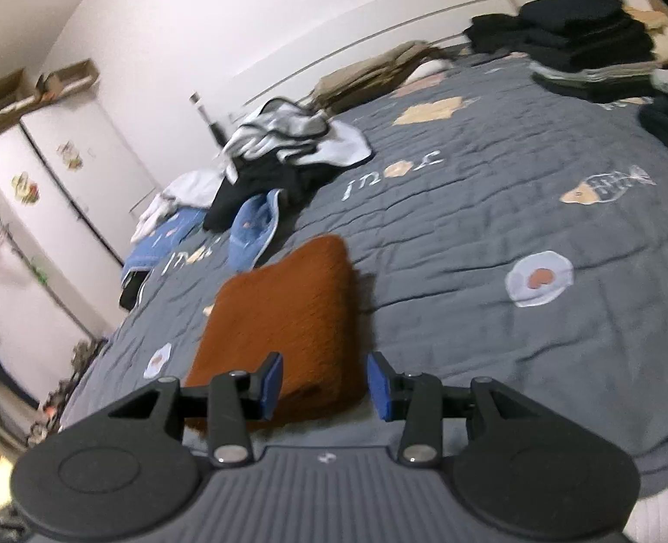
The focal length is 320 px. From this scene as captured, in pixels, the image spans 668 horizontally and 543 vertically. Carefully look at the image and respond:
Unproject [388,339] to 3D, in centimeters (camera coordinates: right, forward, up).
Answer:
(5.0, 28.9, -6.2)

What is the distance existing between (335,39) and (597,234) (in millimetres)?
1761

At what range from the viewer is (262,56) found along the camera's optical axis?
5.286ft

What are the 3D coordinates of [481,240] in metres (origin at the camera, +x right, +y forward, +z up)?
(0.163, 0.330, 0.035)

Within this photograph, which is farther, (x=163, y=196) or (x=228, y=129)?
(x=228, y=129)

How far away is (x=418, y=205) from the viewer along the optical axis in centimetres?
45.3

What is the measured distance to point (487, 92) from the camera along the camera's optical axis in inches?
28.60

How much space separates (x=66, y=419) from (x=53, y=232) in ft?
5.281

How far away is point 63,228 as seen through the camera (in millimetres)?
1530

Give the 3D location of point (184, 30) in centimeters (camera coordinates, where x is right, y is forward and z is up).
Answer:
(-96.2, 150.1, 159.4)

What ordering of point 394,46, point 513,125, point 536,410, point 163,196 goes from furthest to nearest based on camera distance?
point 394,46, point 163,196, point 513,125, point 536,410

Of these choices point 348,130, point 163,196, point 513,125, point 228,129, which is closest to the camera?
point 513,125

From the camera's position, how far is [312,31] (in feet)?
4.708

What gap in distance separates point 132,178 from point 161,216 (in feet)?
4.562

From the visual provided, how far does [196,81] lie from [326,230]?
1.957 m

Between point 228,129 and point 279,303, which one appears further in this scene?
point 228,129

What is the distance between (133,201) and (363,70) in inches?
75.51

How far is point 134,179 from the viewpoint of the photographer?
214.3 cm

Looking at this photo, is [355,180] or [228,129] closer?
[355,180]

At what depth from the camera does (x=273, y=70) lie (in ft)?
5.329

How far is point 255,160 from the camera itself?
716 millimetres

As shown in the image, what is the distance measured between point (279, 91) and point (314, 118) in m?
1.236

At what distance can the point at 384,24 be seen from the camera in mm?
1346
